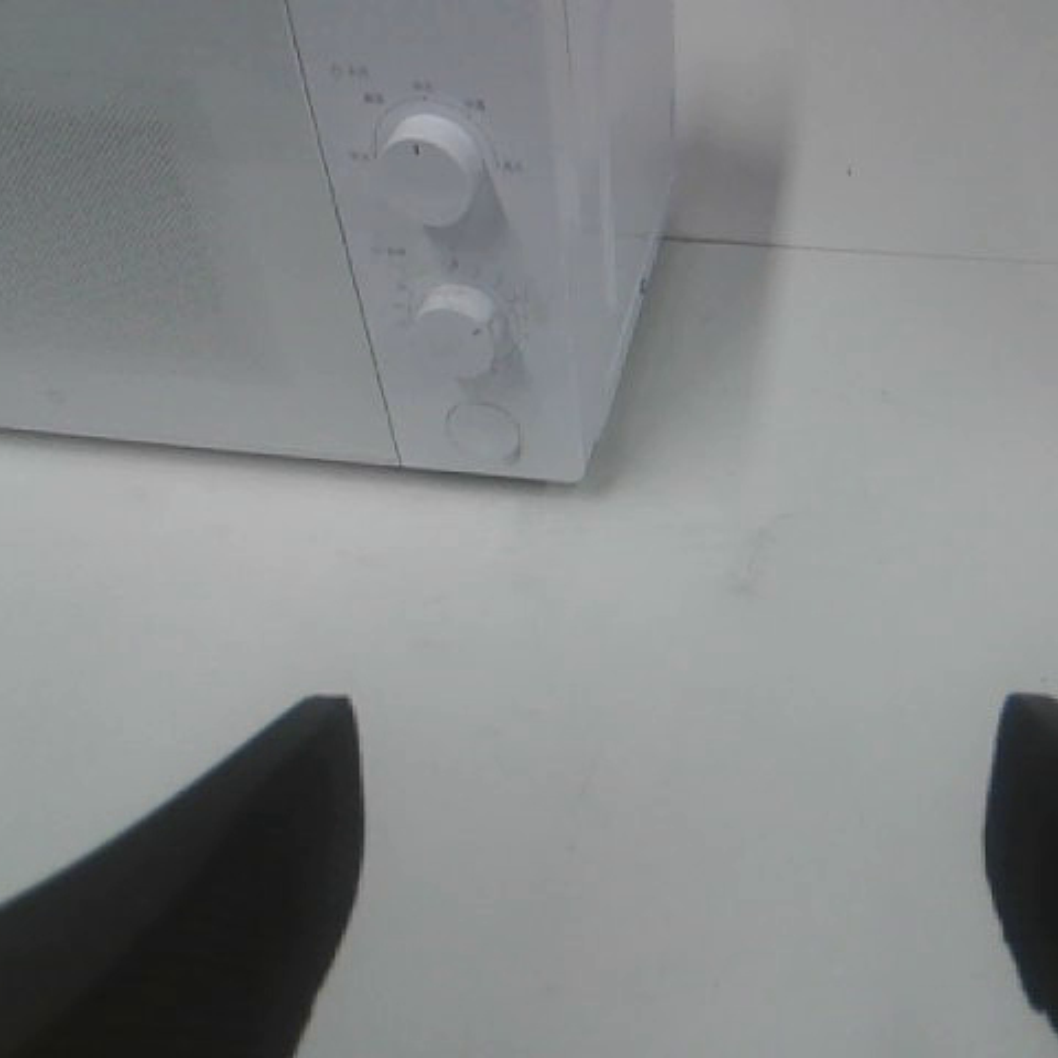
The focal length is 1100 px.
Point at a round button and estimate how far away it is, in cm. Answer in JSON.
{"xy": [428, 153], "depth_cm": 40.2}
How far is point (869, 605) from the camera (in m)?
0.494
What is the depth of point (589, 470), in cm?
56.3
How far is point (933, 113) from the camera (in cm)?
83.4
